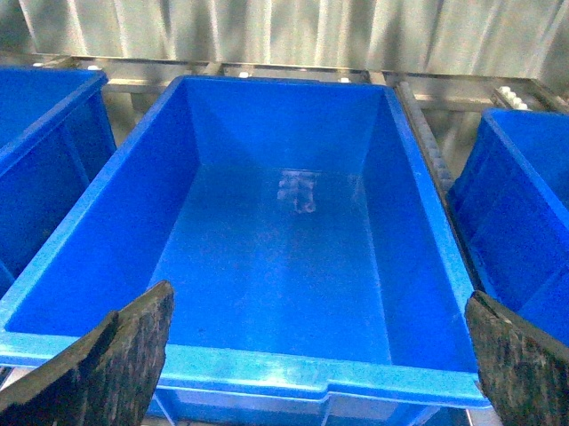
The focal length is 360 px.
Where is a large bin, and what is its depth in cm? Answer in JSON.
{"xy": [279, 199], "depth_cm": 63.6}
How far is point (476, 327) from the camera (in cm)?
9.4
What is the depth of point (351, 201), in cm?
63.5
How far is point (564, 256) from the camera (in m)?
0.34
